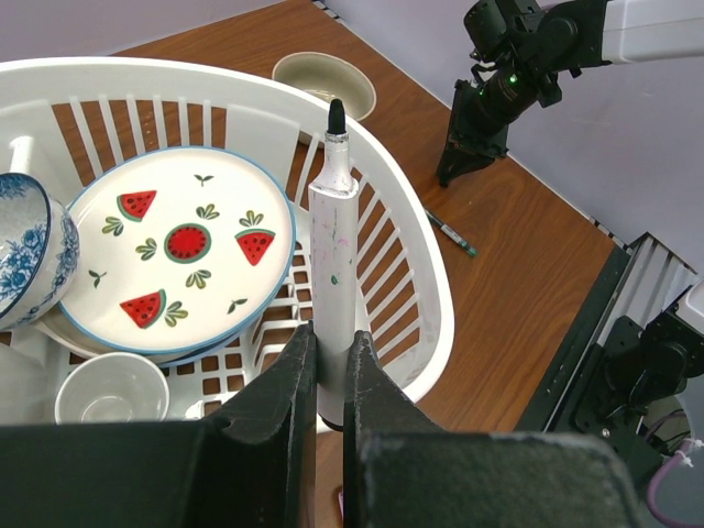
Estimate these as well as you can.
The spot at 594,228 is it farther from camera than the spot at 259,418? Yes.
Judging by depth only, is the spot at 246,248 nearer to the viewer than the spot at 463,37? Yes.
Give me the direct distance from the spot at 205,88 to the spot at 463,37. Around 50.7 centimeters.
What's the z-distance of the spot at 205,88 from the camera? Around 39.3 centimeters.
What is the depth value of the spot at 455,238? Around 57.7 centimeters.
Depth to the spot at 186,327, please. Around 34.2 centimeters.
